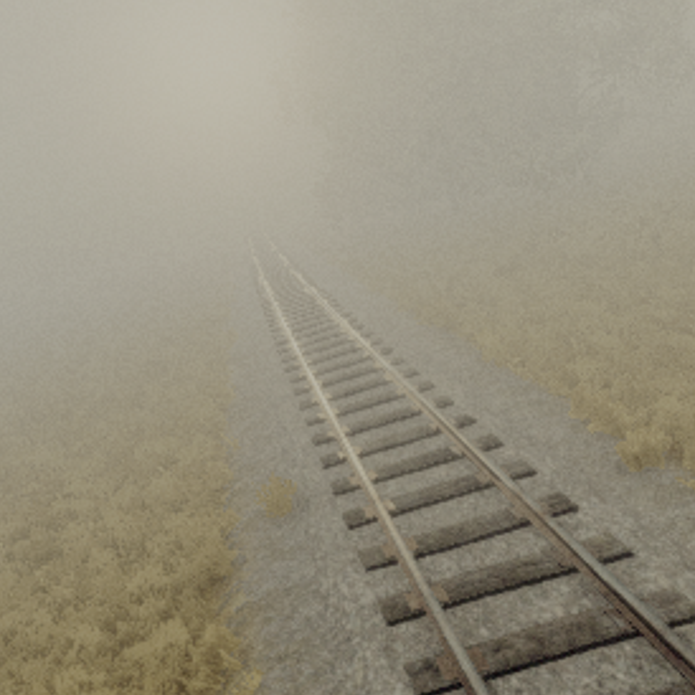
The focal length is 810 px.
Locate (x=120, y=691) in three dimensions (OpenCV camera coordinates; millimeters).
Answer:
(-2619, 3965, 8845)

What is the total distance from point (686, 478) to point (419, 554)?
337cm

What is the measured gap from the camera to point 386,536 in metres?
9.93

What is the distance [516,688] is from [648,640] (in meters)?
1.15

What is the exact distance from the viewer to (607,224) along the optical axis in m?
28.1

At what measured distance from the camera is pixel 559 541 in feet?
29.1

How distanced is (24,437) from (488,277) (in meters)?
14.4

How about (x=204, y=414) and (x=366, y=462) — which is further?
(x=204, y=414)

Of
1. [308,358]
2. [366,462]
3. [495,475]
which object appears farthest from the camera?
[308,358]

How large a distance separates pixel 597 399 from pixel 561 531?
4195 mm

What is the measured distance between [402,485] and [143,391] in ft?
46.1

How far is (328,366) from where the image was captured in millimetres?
19238

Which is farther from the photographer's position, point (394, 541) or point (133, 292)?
point (133, 292)

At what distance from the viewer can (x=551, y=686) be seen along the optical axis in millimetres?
6804

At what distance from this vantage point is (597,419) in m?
11.9

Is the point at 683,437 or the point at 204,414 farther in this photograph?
the point at 204,414

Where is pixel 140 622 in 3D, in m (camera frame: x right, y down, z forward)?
(-2.78, 3.70, 10.39)

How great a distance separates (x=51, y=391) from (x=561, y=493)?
22.7 m

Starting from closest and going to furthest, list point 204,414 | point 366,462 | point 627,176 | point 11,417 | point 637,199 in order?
point 366,462
point 204,414
point 11,417
point 637,199
point 627,176

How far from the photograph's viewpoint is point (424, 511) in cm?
1054
